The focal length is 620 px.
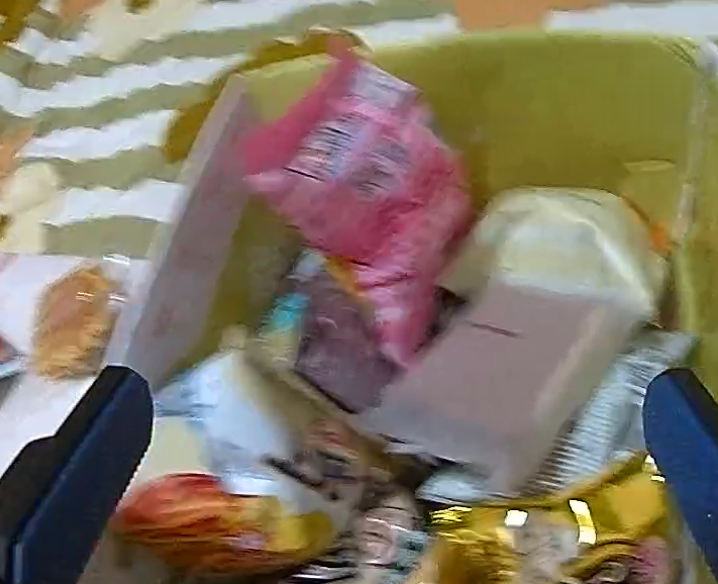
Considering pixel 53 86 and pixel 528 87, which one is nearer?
pixel 528 87

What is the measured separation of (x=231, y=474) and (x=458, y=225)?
0.139m

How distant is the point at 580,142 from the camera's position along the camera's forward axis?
0.988 ft

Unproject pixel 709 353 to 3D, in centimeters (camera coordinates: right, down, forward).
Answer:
(15.3, 3.2, 24.2)

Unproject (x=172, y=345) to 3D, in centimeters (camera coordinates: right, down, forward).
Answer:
(-8.2, 2.5, 26.5)

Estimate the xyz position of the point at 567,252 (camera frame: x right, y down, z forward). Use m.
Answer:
(0.090, -0.016, 0.258)

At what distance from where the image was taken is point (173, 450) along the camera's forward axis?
20.5 cm

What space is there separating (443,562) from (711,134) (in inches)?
8.39

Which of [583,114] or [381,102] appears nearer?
[381,102]

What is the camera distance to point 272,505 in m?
0.200

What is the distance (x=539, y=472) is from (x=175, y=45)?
2.934ft

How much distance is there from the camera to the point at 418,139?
0.244 m

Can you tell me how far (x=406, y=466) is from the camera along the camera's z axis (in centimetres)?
24.2

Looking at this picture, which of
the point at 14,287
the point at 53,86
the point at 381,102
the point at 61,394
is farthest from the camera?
the point at 53,86

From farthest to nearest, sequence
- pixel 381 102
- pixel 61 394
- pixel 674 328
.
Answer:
1. pixel 61 394
2. pixel 674 328
3. pixel 381 102

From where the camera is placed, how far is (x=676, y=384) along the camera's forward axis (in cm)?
10.4

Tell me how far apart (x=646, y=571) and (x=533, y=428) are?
7.6 cm

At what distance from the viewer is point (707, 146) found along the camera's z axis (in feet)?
0.814

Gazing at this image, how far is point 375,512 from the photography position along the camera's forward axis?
23.1 cm

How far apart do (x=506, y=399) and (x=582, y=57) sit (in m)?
0.166

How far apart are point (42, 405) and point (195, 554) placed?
255mm

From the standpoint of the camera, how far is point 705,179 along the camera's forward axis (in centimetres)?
25.3
